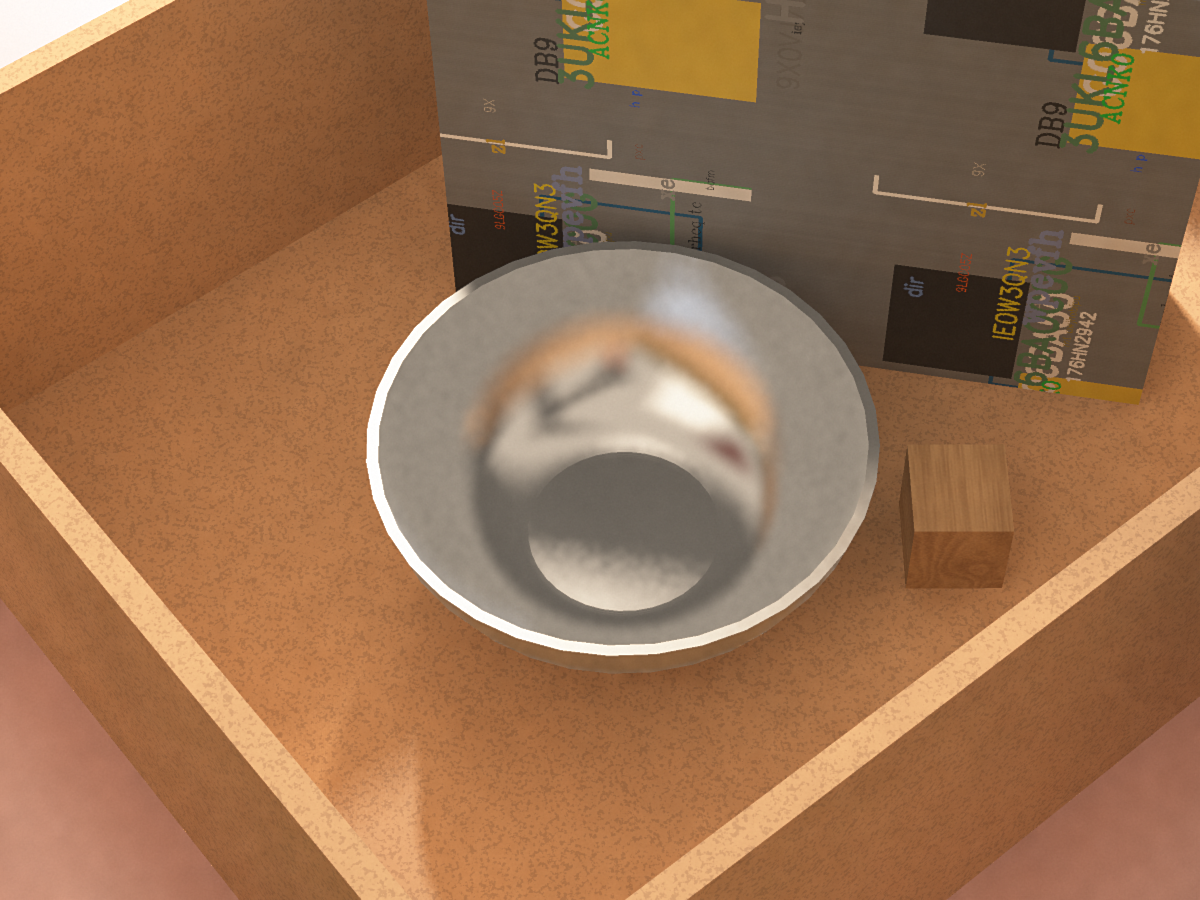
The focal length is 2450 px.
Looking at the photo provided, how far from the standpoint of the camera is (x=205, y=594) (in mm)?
691

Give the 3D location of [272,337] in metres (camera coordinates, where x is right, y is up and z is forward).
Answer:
(-0.100, 0.034, 0.746)

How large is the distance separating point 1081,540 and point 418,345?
0.196 metres

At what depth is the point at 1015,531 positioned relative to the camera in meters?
0.699

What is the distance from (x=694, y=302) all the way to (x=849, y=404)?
0.060 metres

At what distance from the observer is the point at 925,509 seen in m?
0.670

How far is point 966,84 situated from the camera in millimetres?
633

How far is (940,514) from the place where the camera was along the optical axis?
0.669 metres

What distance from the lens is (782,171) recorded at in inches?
26.48

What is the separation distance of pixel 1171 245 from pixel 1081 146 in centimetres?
4.5

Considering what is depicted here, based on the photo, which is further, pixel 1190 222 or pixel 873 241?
pixel 1190 222

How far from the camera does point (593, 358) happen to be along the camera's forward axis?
28.18 inches

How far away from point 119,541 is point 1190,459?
31.1cm

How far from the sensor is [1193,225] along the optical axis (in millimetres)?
766

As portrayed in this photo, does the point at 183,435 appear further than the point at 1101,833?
Yes

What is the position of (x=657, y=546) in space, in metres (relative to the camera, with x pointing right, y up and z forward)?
(0.016, -0.027, 0.694)

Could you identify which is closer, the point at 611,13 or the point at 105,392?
the point at 611,13
